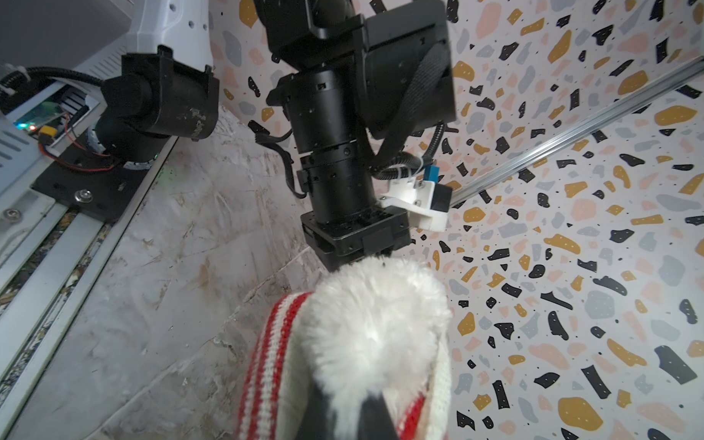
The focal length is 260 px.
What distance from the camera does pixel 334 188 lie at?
0.198 metres

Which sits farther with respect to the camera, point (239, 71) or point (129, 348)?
point (239, 71)

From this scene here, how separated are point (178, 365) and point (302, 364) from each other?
28.5 cm

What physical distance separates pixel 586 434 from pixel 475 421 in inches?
8.06

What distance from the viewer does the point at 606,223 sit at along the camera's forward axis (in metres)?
0.654

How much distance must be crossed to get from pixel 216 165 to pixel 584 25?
0.859 meters

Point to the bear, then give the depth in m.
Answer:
[382,328], 0.080 m

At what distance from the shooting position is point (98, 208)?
0.882 ft

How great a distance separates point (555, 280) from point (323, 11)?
0.770 metres

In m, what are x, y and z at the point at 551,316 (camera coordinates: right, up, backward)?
(0.478, -0.218, -0.635)

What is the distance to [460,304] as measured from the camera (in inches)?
29.98

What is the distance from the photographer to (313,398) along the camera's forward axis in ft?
0.236

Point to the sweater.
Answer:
(269,348)

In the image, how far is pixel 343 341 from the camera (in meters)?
0.074

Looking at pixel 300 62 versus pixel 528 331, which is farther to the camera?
pixel 528 331

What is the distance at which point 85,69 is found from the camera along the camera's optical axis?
1.074 feet

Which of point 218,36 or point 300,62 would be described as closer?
point 300,62

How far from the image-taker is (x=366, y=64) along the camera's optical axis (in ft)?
0.547

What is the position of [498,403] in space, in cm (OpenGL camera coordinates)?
(34.1, -40.1, -61.7)
